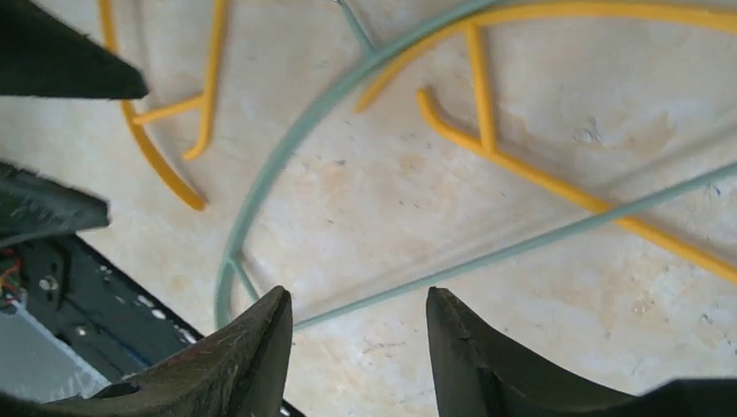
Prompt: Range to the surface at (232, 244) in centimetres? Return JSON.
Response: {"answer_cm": 33.0}

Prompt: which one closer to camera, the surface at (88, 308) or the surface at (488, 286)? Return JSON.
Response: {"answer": "surface at (488, 286)"}

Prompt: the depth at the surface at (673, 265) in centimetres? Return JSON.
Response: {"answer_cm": 21.8}

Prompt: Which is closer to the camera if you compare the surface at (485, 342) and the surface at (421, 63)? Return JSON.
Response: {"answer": "surface at (485, 342)"}

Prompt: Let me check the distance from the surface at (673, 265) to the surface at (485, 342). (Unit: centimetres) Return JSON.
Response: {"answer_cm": 16.9}

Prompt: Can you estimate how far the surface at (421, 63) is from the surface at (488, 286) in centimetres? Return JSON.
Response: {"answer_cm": 12.2}

